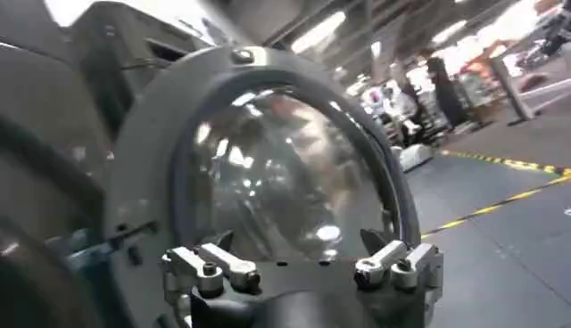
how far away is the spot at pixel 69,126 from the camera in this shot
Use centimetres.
About 37.8 centimetres from the camera.
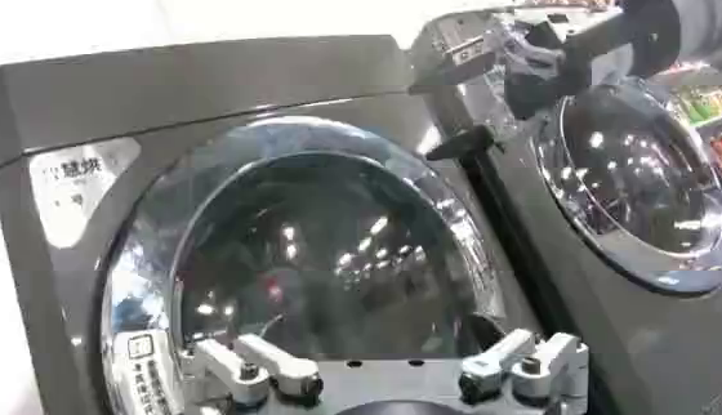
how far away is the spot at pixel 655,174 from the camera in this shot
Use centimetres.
About 103.8 centimetres from the camera.
